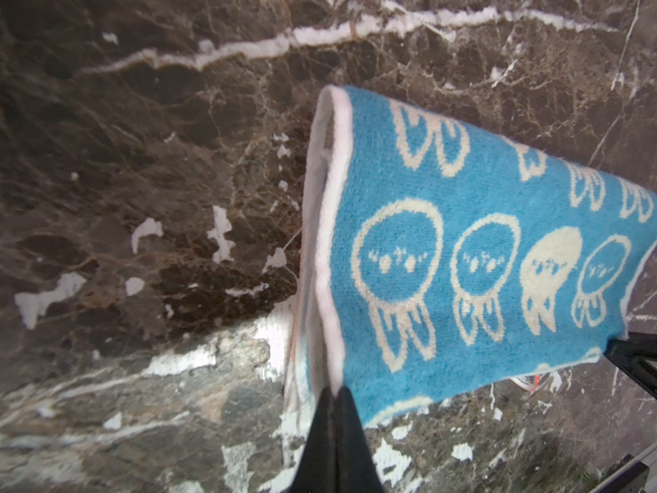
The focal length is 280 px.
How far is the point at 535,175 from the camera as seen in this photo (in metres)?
0.133

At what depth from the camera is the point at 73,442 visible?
0.340ft

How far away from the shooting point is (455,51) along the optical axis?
0.426ft

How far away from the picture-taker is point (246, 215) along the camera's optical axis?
110mm

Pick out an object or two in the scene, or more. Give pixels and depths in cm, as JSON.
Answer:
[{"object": "blue towel", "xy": [461, 264], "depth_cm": 13.6}]

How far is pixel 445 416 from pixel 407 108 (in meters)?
0.183

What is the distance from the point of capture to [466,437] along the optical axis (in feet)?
0.658

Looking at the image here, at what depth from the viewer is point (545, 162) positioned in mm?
138

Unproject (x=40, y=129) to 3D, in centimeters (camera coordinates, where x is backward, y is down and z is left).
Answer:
(-8.3, -3.2, 8.5)

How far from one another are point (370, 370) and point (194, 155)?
10.5 cm

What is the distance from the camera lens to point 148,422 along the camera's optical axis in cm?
11.2

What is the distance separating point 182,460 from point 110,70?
142 mm

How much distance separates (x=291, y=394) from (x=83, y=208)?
10.9cm

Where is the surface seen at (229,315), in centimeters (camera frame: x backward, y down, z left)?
(-11.6, 2.7, 4.1)

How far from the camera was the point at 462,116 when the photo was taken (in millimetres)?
139

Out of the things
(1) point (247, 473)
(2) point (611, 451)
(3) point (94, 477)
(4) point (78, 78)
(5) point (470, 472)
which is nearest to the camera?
(4) point (78, 78)

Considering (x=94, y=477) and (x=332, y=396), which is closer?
(x=332, y=396)
